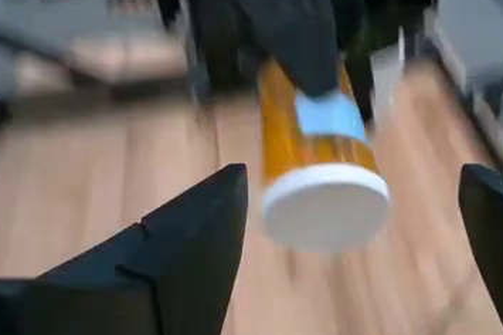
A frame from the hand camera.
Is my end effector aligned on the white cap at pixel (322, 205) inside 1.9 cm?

No.

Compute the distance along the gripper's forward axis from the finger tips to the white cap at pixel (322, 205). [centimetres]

3.4 cm along the approach axis.

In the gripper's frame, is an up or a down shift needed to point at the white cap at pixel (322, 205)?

Move the gripper down.

